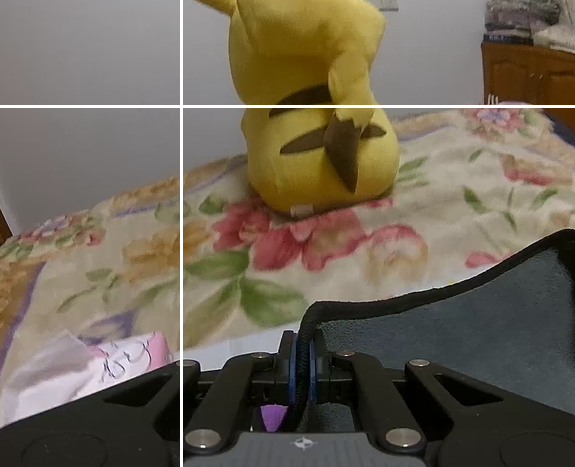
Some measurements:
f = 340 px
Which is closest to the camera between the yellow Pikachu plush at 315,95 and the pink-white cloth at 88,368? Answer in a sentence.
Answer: For the yellow Pikachu plush at 315,95 versus the pink-white cloth at 88,368, closer to the camera is the pink-white cloth.
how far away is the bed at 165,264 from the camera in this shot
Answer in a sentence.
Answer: From the lens, the bed at 165,264 is about 42.7 centimetres away.
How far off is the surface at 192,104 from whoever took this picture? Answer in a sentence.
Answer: The surface at 192,104 lies at roughly 125.6 centimetres from the camera.
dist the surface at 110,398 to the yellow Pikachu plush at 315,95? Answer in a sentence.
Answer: The vector from the surface at 110,398 to the yellow Pikachu plush at 315,95 has a length of 41.0 centimetres.
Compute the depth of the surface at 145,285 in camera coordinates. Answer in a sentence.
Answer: From the lens, the surface at 145,285 is about 39.3 centimetres away.
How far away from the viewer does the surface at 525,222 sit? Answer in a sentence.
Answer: The camera sees the surface at 525,222 at a depth of 35.9 centimetres.
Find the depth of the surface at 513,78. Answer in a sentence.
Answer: The image puts the surface at 513,78 at a depth of 122.5 centimetres.
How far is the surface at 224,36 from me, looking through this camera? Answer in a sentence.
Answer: The surface at 224,36 appears at a camera distance of 115.9 centimetres.
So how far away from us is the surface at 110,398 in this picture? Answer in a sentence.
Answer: The image puts the surface at 110,398 at a depth of 6.9 centimetres.
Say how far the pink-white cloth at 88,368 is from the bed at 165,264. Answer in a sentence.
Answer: The pink-white cloth at 88,368 and the bed at 165,264 sit about 26.2 centimetres from each other.
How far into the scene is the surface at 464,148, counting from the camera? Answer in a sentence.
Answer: Relative to the camera, the surface at 464,148 sits at a depth of 59.2 centimetres.
